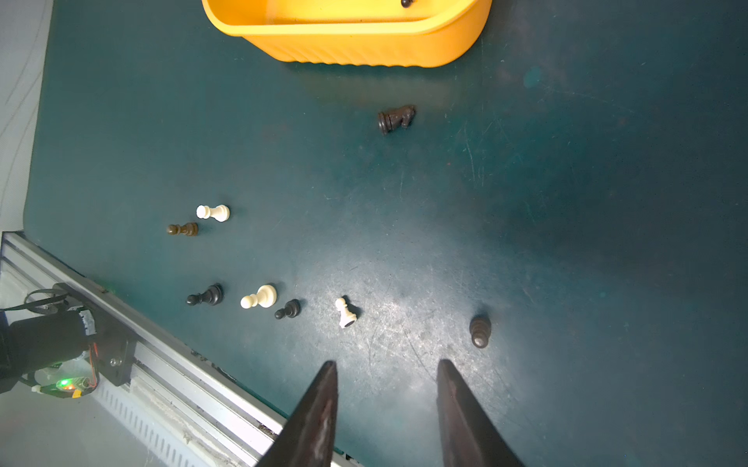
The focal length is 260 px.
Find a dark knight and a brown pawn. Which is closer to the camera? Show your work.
Dark knight: at (396, 118), depth ≈ 22.9 cm
Brown pawn: at (480, 330), depth ≈ 19.4 cm
Comparison: 19.4 < 22.9
Closer: brown pawn
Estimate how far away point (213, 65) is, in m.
0.32
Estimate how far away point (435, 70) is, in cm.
22.8
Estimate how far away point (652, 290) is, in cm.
17.5
